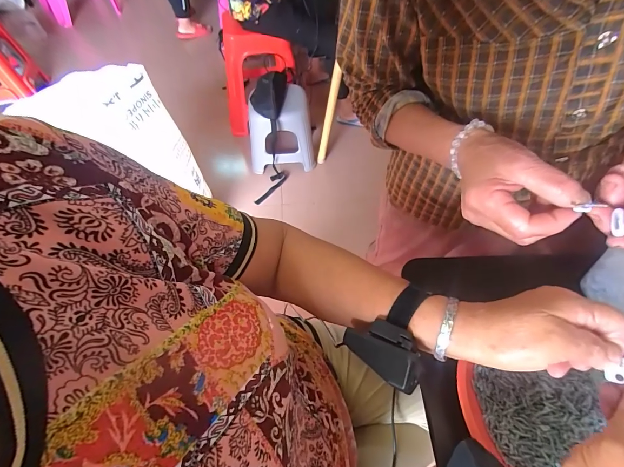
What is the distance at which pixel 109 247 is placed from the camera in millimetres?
187

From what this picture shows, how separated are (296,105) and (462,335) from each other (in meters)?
1.338

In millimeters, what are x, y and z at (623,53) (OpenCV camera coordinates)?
(270, -156, 276)

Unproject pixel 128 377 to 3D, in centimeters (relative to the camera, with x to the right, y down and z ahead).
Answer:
(-10.1, 8.0, 17.5)

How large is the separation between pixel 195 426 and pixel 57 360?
0.086m

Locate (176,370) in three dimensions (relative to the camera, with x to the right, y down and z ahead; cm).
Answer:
(-8.3, 8.4, 19.4)

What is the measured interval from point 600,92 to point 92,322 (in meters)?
0.448

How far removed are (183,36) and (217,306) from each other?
2.758 m

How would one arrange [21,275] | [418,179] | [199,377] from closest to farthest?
[21,275] → [199,377] → [418,179]

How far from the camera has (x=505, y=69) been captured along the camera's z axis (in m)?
0.314

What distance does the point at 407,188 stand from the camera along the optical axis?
57.3 centimetres

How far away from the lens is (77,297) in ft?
0.549

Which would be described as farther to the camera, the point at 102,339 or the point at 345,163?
the point at 345,163

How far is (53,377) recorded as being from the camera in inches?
5.87

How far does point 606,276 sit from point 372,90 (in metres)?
0.351

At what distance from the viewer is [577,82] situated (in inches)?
11.79

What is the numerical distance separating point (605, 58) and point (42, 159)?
17.22 inches

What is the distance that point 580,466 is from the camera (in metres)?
0.197

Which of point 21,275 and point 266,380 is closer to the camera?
point 21,275

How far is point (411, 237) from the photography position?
25.41 inches

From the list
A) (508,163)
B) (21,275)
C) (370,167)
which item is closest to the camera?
(21,275)

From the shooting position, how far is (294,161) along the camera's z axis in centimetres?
152.5

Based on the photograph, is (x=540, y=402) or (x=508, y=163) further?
(x=540, y=402)
